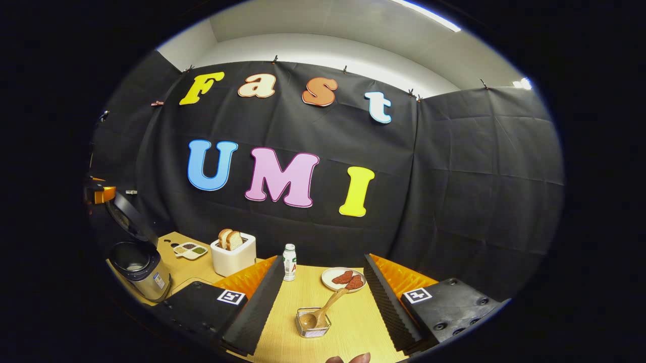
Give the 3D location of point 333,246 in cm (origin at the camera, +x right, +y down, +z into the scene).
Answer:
(5.2, 40.1, 87.2)

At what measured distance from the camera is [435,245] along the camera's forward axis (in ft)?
2.313

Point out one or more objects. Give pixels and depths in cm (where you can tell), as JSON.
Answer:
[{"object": "white toaster", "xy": [232, 257], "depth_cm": 45.9}, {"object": "wire chopstick holder", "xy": [313, 325]}, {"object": "small bottle", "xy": [289, 261], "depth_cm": 54.8}, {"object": "rice cooker", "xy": [139, 269]}]

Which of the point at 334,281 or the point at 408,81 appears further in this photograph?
the point at 408,81

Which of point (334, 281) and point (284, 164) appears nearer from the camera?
point (334, 281)

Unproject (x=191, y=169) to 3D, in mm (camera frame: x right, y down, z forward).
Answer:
(-725, -97, 655)

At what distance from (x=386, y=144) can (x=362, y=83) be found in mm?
556

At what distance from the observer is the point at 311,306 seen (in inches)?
16.01

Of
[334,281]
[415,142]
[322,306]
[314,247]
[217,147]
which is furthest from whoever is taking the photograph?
[415,142]

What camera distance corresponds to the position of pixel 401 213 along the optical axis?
958mm

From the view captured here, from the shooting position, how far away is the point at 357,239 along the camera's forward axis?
35.37 inches

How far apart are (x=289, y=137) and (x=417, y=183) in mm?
857

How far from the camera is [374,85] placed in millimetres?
954

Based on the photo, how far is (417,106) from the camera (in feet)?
3.341

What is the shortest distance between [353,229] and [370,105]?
913 mm

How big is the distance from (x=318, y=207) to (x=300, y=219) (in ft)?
0.396

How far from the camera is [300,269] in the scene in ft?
2.190

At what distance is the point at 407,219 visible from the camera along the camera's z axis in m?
0.917
